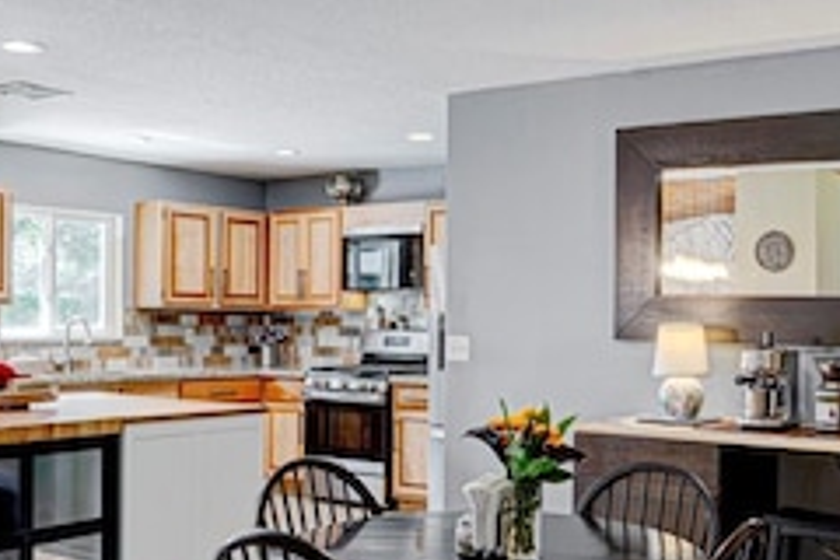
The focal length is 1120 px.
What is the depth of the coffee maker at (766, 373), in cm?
421.1
